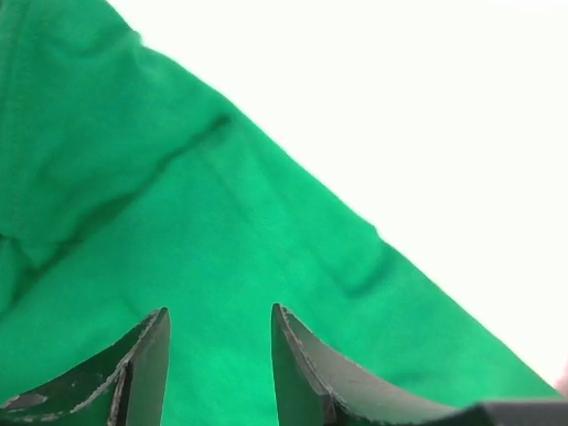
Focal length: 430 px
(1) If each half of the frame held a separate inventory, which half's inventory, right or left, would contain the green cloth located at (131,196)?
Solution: left
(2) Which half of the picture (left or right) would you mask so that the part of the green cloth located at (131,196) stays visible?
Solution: right
